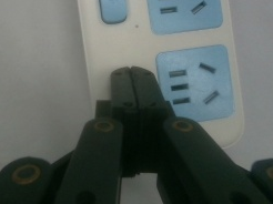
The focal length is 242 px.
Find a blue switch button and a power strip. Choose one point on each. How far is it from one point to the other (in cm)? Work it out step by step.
Blue switch button: at (112, 2), depth ≈ 10.7 cm
Power strip: at (92, 21), depth ≈ 10.8 cm
Difference in the image plane ≈ 1.2 cm
Depth difference = 10.8 - 10.7 = 0.1 cm
Straight-line distance = √(difference in the image plane² + depth difference²) = √(1.2² + 0.1²) = 1.2 cm
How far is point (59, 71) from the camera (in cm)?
13.5
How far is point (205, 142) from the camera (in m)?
0.064
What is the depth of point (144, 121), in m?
0.075
